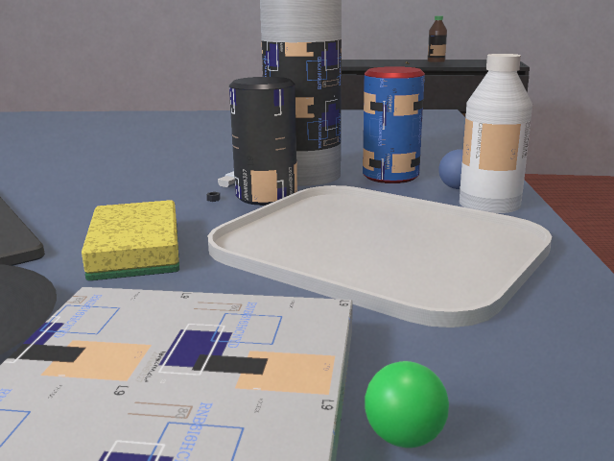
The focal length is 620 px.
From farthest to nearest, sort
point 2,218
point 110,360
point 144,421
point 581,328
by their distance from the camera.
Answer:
point 2,218 → point 581,328 → point 110,360 → point 144,421

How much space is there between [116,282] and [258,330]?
16.5 cm

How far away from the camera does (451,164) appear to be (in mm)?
657

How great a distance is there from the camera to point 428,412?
0.279 meters

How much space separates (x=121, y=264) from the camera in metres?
0.476

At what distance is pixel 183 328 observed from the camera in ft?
1.184

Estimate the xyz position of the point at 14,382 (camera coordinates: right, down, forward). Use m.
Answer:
(-0.148, 0.077, 0.313)

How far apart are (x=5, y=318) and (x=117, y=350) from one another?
0.120 m

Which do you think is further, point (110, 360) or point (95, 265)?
point (95, 265)

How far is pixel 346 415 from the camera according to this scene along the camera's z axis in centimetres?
32.1

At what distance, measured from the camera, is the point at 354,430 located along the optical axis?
0.310 meters

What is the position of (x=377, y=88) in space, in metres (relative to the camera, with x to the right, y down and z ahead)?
(0.076, -0.152, 0.667)

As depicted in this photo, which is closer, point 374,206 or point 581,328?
point 581,328

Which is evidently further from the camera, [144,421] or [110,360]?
[110,360]

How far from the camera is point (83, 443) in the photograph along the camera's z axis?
0.270 meters

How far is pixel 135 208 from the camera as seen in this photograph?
0.555m

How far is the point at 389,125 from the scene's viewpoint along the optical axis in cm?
67.5

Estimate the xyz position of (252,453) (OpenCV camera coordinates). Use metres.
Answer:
(-0.023, 0.095, 0.263)

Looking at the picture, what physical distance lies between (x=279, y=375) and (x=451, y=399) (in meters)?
0.094

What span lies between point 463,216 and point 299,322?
276mm

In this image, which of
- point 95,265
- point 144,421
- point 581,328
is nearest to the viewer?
point 144,421

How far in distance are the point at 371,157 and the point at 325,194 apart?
8.0 cm

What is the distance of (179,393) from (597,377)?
23.0cm
